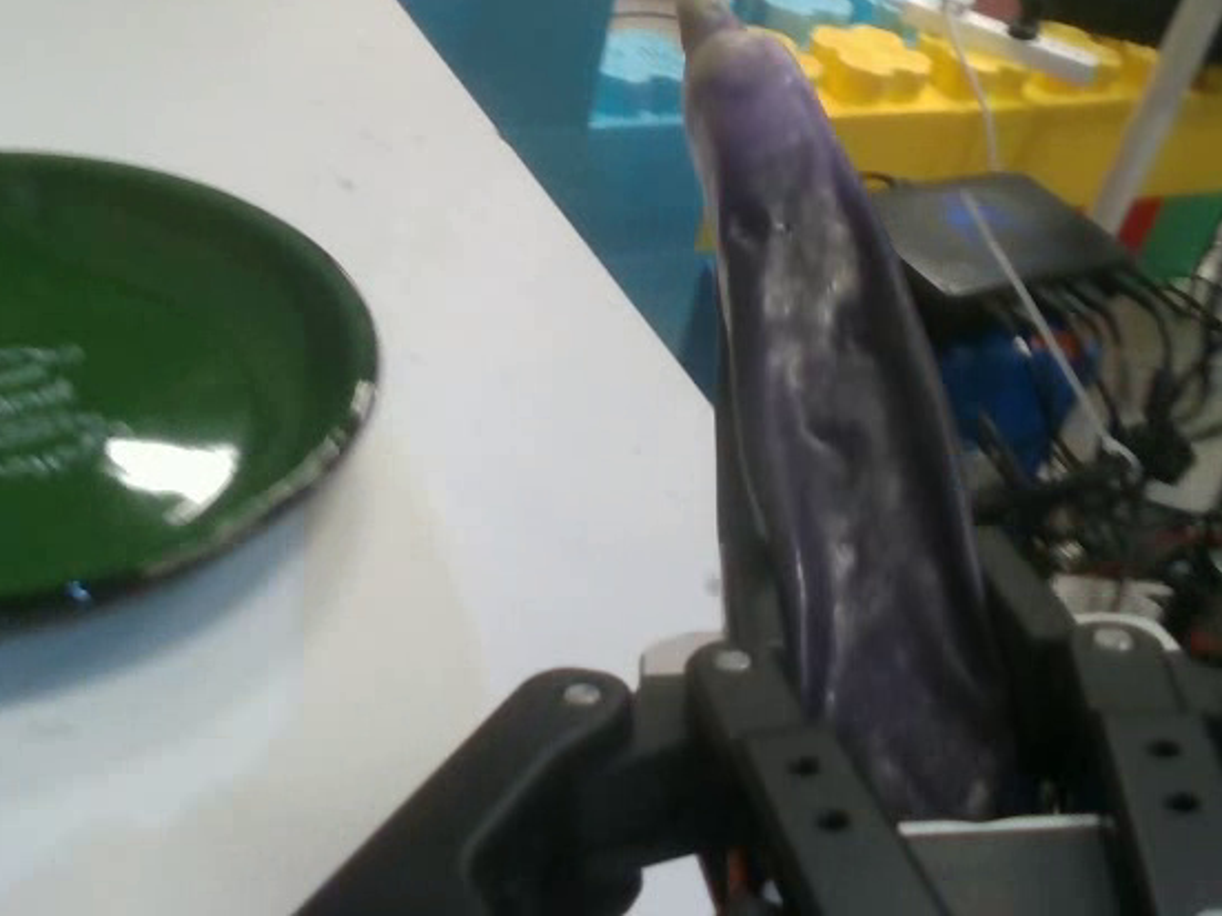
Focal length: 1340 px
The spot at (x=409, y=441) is zero centimetres above the work surface.
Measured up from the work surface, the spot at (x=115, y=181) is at three centimetres.
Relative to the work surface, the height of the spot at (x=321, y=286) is three centimetres.
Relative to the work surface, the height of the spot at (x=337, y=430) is three centimetres.
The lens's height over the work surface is twenty-eight centimetres.
